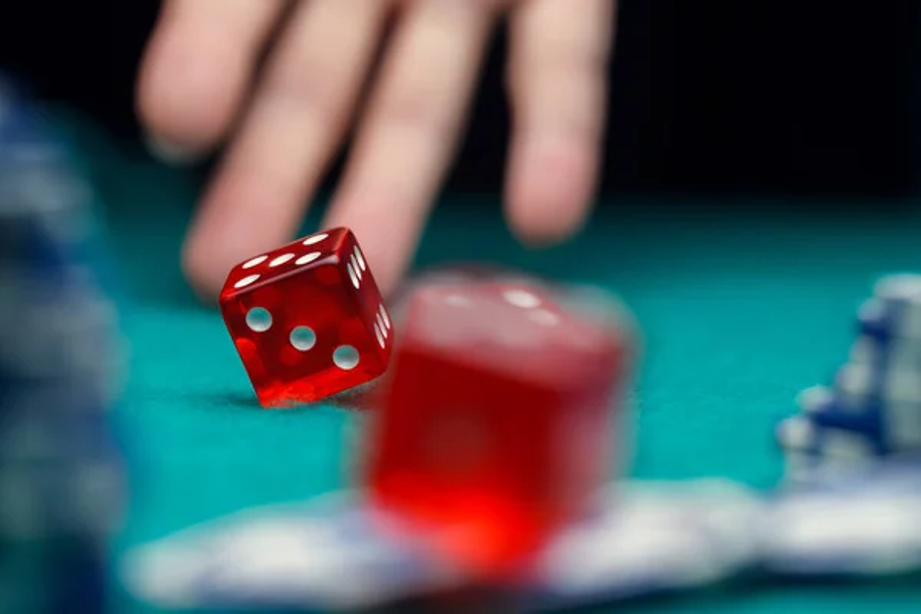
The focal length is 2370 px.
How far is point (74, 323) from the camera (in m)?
0.16
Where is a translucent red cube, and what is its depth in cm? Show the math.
Location: (499, 415)
Opposite edges: (447, 553), (545, 286)
Span in the image = sqrt((545 - 447)^2 + (553 - 286)^2) = 284 px
Real span: about 2.2 cm
Depth = focal length * real span / span in the image = 2370 * 2.2 / 284 = 18.4 cm
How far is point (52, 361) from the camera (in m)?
0.17
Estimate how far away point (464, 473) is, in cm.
18.2
